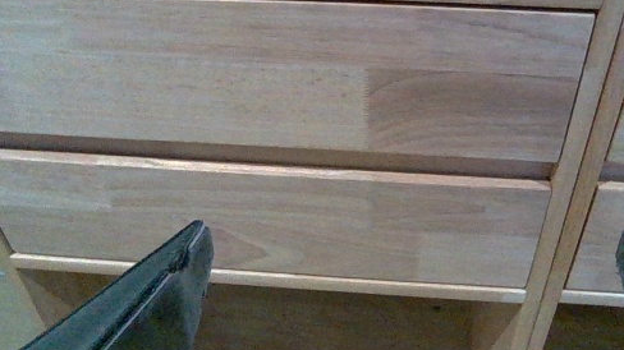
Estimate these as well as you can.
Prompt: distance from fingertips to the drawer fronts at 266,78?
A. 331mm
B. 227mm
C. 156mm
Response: A

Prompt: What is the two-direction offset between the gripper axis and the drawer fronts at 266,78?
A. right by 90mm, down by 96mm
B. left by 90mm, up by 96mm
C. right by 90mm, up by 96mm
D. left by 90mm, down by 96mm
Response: D

